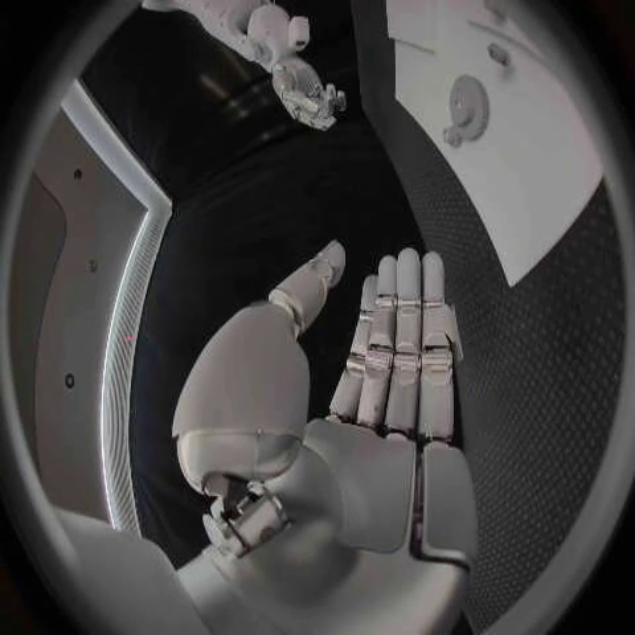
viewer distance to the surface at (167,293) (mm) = 1067
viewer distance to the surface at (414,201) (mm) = 354
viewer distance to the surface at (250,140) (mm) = 1042
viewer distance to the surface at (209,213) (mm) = 1117
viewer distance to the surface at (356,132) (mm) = 958
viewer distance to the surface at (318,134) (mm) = 1021
